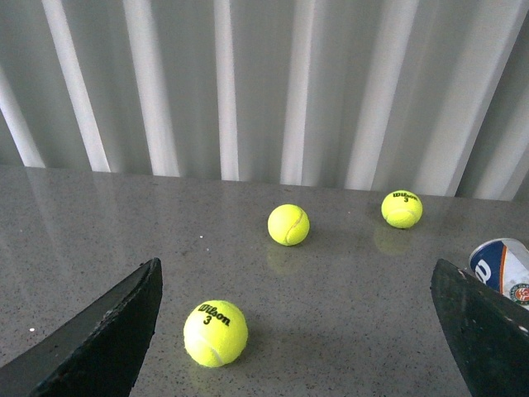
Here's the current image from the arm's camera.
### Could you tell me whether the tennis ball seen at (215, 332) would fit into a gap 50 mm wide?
No.

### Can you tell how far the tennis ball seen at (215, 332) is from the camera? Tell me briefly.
Roughly 329 mm.

